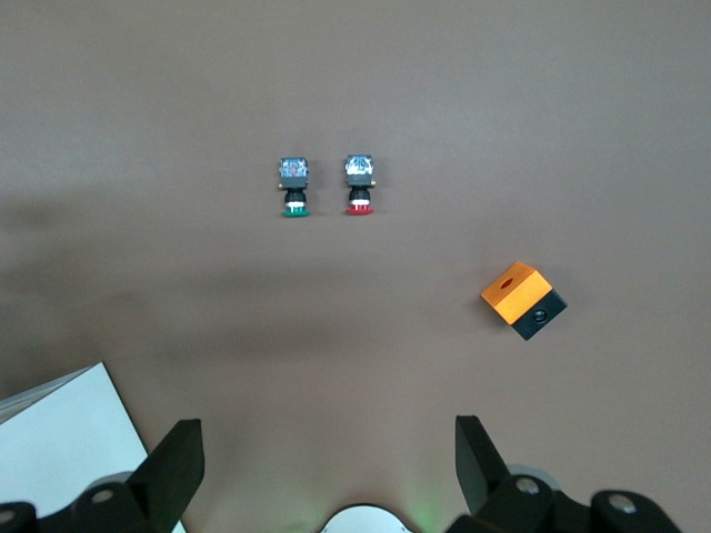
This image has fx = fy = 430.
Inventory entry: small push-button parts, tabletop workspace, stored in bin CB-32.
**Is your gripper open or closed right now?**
Open, with fingers wide apart

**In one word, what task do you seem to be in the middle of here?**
Grasping

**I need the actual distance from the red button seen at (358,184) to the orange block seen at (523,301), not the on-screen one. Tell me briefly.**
Around 26.5 cm, point to point.

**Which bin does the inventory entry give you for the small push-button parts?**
The inventory entry lists them in bin CB-32.

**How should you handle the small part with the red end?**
Gently, gripping its sides

